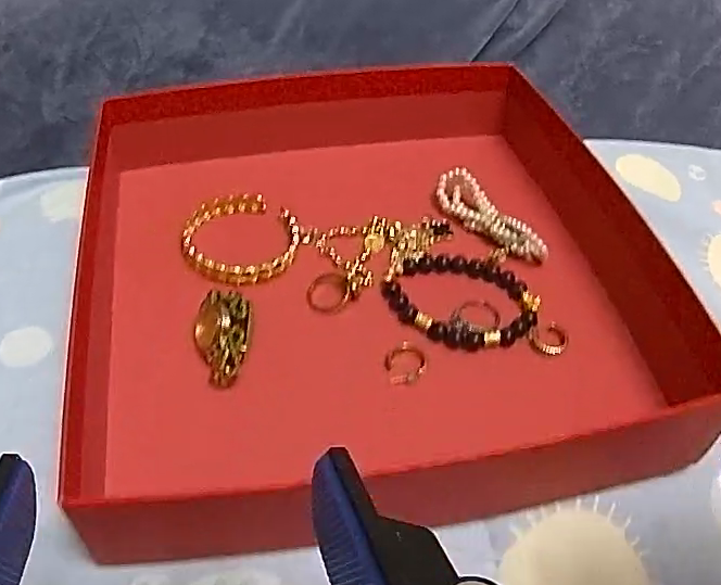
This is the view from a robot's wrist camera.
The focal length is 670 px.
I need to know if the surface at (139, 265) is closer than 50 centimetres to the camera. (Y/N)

Y.

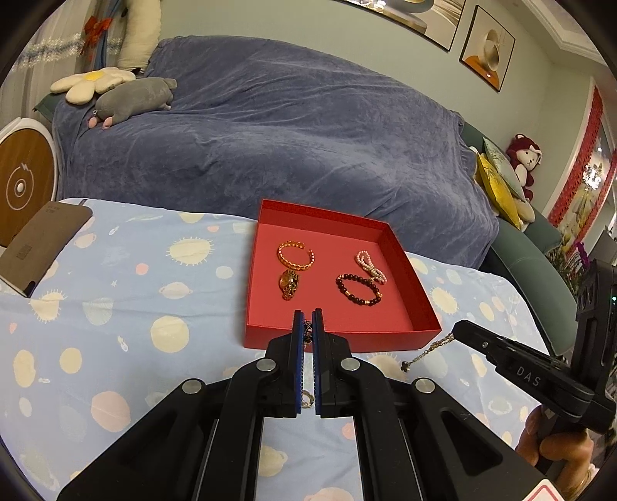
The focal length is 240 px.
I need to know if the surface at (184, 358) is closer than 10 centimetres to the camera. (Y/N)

N.

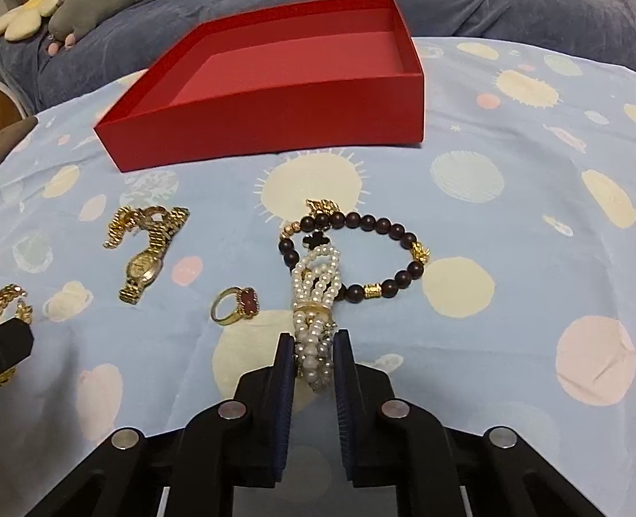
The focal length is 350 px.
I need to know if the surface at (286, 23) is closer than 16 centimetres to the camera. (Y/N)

N.

